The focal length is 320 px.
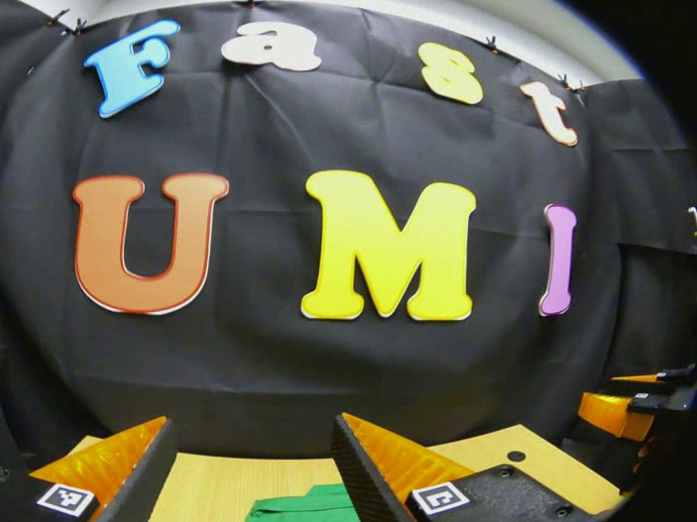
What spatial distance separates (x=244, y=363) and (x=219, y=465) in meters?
0.247

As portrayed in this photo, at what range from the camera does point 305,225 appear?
0.539 m

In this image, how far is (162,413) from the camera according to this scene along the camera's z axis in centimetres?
45.4

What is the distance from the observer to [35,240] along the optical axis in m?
0.368

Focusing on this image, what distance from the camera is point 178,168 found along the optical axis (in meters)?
0.493

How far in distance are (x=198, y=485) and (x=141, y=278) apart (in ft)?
1.428

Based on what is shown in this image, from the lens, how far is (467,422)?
2.004 ft

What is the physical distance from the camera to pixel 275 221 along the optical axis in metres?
0.526

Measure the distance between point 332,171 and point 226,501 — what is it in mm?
673

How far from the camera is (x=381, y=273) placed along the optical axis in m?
0.566

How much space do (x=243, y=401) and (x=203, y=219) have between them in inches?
14.95

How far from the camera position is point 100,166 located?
17.57 inches

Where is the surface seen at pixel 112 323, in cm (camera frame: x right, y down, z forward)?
(-40.6, 11.9, 43.1)

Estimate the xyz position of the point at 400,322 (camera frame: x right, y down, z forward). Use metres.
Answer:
(0.099, 0.124, 0.573)

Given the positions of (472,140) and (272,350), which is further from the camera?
(472,140)

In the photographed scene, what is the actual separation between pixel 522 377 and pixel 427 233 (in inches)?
18.15

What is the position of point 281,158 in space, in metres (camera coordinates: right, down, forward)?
(-0.111, -0.212, 0.542)

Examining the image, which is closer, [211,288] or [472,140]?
[211,288]

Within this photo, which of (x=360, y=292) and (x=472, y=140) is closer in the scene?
(x=360, y=292)

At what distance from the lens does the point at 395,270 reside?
22.52 inches

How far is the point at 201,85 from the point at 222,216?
1.144ft
